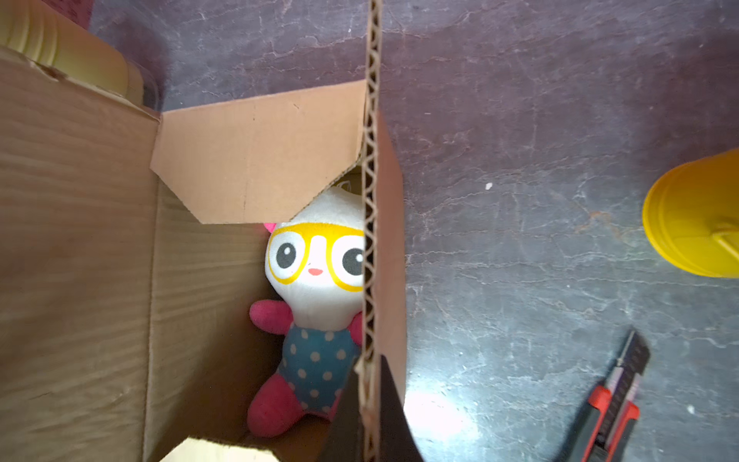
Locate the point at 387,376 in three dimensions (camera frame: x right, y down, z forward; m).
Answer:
(0.007, 0.045, 0.083)

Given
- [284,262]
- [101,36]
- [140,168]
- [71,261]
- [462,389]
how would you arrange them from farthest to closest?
[101,36] > [462,389] > [284,262] > [140,168] > [71,261]

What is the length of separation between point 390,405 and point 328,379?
165mm

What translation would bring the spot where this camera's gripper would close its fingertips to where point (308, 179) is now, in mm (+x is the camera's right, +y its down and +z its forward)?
(-27, -71, 34)

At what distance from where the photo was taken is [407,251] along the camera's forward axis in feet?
0.917

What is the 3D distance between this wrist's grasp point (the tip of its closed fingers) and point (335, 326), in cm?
12.7

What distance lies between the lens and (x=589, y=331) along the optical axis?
234mm

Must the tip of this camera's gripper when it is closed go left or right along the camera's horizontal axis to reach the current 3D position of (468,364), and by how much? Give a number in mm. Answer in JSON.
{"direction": "right", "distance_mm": 103}

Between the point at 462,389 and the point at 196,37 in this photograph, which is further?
the point at 196,37

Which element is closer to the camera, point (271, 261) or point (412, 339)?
point (271, 261)

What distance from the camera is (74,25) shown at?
0.986 feet

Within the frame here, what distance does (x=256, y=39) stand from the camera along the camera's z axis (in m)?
0.351

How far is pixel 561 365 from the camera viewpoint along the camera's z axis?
0.237 metres

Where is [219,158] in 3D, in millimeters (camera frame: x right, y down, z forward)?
(-79, -33, 141)

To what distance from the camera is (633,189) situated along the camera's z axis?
0.233 m

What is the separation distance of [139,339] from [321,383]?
130 millimetres

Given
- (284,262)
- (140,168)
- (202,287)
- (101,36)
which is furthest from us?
(101,36)

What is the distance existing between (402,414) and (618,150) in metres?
0.301

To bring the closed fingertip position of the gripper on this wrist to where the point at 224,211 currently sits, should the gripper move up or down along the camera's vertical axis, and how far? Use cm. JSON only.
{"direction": "up", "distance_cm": 5.7}

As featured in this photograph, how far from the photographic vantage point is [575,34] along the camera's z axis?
25.5cm

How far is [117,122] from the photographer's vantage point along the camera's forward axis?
0.451 ft

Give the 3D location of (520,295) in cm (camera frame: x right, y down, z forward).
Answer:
(14.9, 6.4, 24.9)

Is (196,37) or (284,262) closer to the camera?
(284,262)

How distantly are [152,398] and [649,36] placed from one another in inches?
18.59

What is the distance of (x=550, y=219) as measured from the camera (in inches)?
9.77

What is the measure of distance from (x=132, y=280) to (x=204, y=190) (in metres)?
0.062

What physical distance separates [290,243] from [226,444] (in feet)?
0.403
